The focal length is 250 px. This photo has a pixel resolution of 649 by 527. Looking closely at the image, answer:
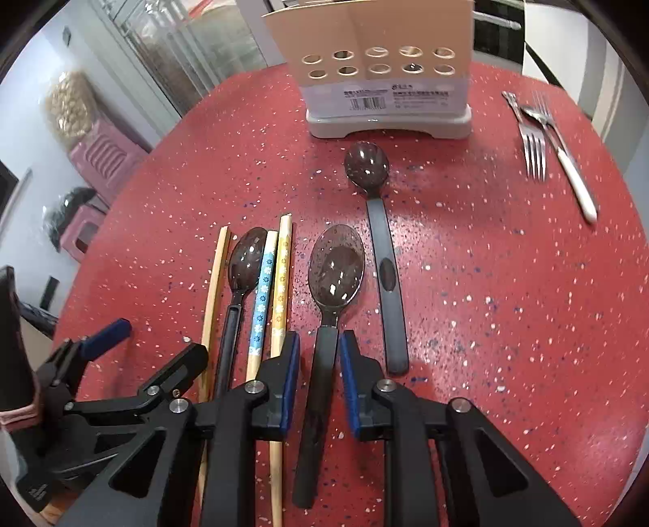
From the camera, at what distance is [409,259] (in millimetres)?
140

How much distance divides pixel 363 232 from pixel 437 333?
0.077m

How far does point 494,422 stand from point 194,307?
0.208 meters

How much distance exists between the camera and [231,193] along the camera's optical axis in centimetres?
21.3

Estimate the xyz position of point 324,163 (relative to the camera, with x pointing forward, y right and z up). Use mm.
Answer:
(194, 6, 95)

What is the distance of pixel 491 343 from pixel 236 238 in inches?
7.37

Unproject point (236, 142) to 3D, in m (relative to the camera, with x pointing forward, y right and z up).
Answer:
(0.259, -0.098, 0.163)

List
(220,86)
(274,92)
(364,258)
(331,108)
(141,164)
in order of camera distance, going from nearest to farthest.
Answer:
(364,258) → (331,108) → (274,92) → (141,164) → (220,86)

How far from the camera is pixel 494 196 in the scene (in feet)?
0.457

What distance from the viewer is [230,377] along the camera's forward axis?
0.139 meters

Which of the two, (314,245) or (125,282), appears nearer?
(314,245)

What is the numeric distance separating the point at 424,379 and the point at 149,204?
34.8cm

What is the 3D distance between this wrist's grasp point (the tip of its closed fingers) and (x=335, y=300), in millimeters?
26

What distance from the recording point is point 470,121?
155mm

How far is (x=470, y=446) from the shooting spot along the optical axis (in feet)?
0.154

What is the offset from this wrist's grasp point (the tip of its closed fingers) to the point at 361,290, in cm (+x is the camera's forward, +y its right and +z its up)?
(1.1, 2.4, 2.9)

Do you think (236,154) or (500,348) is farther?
(236,154)

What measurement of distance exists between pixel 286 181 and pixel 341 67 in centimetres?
10.7

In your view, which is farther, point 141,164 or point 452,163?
point 141,164

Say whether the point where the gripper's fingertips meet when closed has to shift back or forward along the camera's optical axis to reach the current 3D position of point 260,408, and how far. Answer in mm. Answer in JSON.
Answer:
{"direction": "back", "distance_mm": 58}

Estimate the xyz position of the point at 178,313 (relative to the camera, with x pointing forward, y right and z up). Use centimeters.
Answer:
(17.3, -10.9, -2.8)

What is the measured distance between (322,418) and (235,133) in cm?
32.1

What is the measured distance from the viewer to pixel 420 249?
0.141 meters

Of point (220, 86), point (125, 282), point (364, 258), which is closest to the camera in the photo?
point (364, 258)

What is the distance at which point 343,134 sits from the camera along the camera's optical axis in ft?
0.655

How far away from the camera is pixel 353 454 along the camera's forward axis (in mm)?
104

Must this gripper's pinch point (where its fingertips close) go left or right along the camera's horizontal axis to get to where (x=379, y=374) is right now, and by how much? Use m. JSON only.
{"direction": "right", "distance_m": 0.023}
